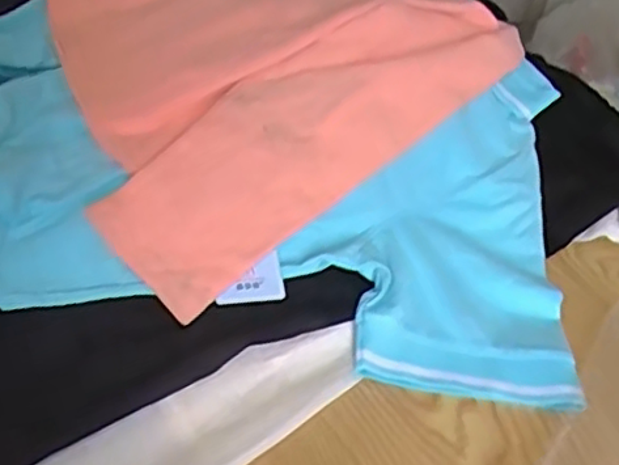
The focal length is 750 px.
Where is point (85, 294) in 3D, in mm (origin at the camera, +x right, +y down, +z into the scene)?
(-141, 39, 466)

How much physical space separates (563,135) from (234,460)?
16.99 inches

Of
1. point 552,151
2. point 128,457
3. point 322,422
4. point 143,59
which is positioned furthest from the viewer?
point 552,151

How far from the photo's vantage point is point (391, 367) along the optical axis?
478mm

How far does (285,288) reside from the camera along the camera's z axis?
1.658ft

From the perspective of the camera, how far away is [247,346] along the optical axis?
45.9cm

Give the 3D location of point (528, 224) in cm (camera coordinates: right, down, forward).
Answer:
(17.2, -0.7, 60.5)

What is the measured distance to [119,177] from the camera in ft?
1.712

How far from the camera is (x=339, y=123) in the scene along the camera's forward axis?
58.0cm

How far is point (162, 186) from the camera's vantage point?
51.5 cm

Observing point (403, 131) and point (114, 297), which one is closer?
point (114, 297)

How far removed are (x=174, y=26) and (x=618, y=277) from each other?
16.06 inches

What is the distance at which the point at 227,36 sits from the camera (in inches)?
23.95

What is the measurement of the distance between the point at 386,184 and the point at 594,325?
0.175 metres

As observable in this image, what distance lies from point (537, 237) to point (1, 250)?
39.7 centimetres

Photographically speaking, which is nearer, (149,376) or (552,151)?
(149,376)

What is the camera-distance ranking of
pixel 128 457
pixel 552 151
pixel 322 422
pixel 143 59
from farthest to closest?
pixel 552 151 > pixel 143 59 > pixel 322 422 > pixel 128 457

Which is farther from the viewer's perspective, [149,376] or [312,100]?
[312,100]

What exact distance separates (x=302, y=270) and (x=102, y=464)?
182 millimetres

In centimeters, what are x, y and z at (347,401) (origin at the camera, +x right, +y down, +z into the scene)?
(2.3, 10.2, 46.2)

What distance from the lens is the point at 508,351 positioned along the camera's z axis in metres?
0.507

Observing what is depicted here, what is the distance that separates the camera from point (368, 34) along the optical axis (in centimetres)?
63.5

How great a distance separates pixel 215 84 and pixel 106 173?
114 mm
